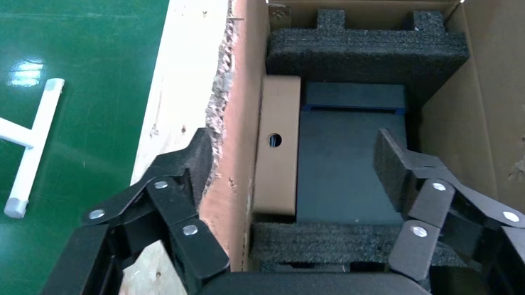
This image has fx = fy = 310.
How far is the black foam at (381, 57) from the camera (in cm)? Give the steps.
Real span ≈ 26.2 cm
Opposite edges: (267, 56), (467, 59)
Span in the image = √((467 - 267)² + (59 - 56)²) = 200 px
Distance = focal length · real span / span in the image = 310 · 26.2 / 200 = 40.6 cm
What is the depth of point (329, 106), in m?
0.471
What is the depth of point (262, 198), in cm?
40.7
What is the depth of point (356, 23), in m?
0.467
